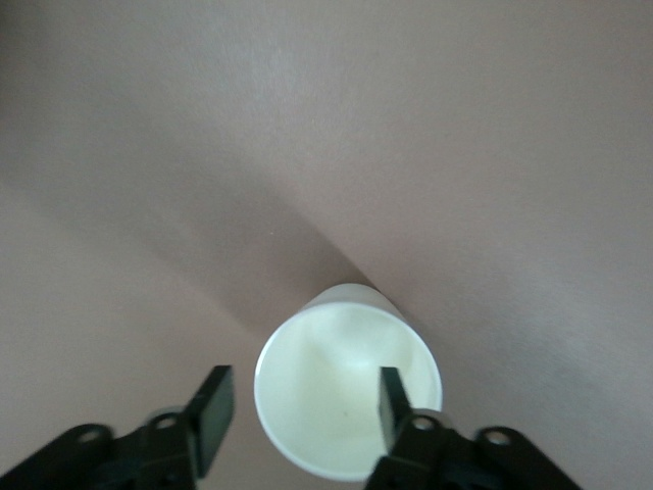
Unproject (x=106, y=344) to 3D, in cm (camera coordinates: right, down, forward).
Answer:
(-14.6, 6.2, 25.6)

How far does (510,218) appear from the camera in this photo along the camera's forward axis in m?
0.228

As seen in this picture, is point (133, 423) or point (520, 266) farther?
point (133, 423)

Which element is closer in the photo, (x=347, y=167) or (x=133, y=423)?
(x=347, y=167)

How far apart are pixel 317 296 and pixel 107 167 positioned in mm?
149

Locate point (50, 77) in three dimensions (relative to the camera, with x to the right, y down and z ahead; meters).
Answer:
(-0.164, -0.102, 0.231)

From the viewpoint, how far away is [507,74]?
216 millimetres

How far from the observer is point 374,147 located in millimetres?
226

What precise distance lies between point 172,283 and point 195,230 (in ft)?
0.122

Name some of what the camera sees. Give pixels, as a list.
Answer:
- cup (341, 388)

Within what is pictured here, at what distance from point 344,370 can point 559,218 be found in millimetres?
154

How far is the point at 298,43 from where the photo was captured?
8.65 inches

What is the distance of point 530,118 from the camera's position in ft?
0.717

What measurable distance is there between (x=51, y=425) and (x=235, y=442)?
0.420 feet

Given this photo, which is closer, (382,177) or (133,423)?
(382,177)

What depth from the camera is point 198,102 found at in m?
0.228

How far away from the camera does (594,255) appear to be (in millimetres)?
228

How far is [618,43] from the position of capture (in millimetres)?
210
